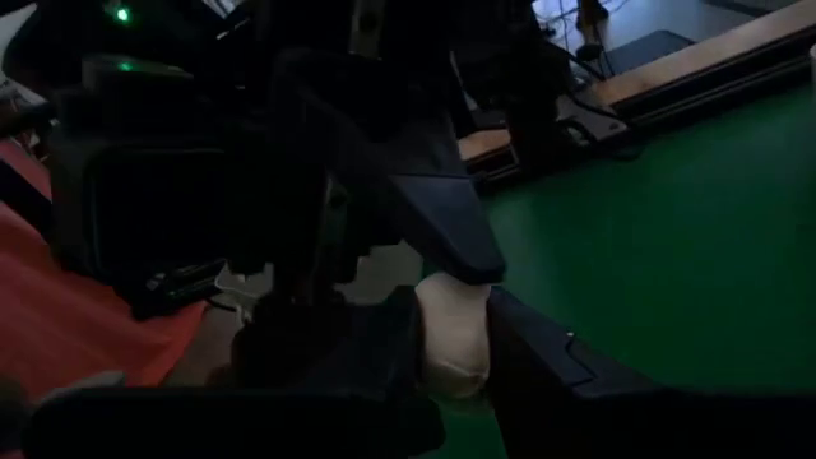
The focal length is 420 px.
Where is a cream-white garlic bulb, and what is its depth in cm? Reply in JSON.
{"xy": [449, 334], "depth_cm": 9.4}
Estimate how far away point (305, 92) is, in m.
0.114
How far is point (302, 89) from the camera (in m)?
0.114
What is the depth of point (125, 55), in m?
0.162
